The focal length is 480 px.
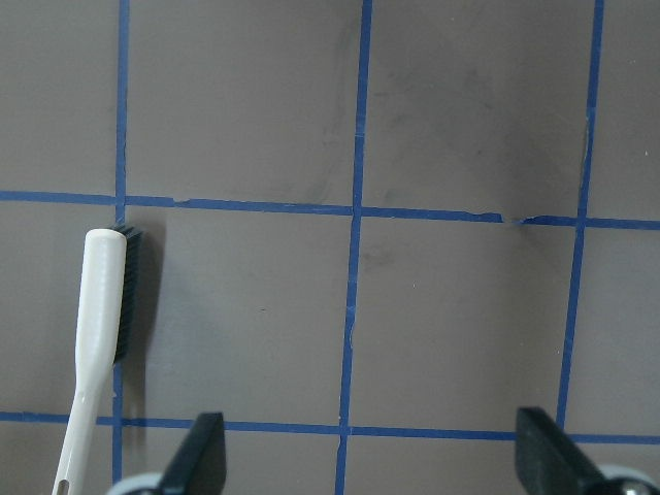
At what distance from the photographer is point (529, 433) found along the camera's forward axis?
0.444 ft

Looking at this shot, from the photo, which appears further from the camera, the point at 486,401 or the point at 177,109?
the point at 486,401

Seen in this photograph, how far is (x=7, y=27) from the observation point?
469mm

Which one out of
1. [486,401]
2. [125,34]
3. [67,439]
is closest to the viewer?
[67,439]

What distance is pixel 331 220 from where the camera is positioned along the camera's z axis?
49.7 cm

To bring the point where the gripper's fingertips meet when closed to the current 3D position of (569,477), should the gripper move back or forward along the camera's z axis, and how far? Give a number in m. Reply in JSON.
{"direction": "back", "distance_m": 0.047}

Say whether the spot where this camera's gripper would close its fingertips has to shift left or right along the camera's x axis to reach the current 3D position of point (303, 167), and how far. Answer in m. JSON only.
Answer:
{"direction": "left", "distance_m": 0.044}

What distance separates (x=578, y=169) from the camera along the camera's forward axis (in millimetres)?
497

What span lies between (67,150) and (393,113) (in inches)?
13.13

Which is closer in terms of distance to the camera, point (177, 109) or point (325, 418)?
point (177, 109)

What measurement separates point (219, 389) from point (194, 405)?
0.033m

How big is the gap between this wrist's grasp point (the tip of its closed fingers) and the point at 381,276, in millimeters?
347

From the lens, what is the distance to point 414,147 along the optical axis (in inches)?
19.35

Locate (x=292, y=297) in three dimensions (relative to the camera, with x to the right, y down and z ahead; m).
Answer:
(-0.046, 0.057, 0.504)

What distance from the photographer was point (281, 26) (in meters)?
0.477

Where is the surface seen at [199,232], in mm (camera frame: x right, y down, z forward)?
(-142, -12, 496)

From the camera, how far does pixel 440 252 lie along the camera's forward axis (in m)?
0.502

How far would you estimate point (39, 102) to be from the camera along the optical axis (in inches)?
18.79

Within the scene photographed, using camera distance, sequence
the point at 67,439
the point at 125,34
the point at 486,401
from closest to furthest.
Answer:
the point at 67,439, the point at 125,34, the point at 486,401

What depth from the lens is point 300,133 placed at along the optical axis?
19.20 inches

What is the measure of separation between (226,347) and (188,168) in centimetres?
19.1

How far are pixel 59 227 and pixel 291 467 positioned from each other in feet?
1.163

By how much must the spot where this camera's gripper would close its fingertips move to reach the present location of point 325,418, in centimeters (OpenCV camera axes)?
(-2.3, 12.9, 35.7)

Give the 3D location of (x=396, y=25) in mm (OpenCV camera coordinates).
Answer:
(61, -220, 479)

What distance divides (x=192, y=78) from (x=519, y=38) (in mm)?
333

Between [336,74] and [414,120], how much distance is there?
9.1cm
